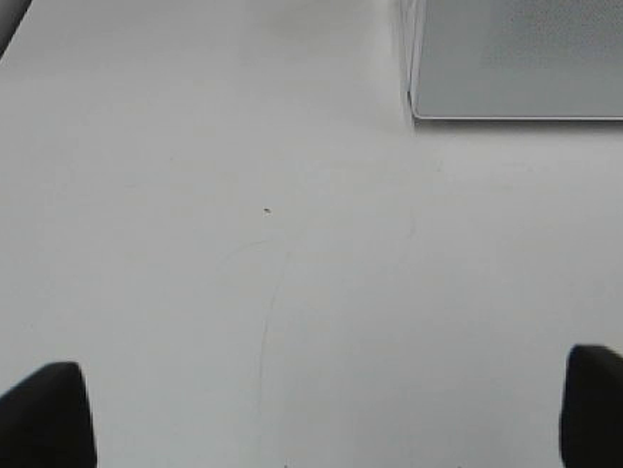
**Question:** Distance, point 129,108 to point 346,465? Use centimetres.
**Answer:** 34.6

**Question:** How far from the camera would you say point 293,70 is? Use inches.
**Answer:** 23.7

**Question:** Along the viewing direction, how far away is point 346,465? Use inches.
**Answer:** 14.5

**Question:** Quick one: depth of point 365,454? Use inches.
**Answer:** 14.7

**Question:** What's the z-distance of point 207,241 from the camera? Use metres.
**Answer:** 0.478

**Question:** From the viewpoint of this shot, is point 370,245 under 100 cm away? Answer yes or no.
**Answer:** yes

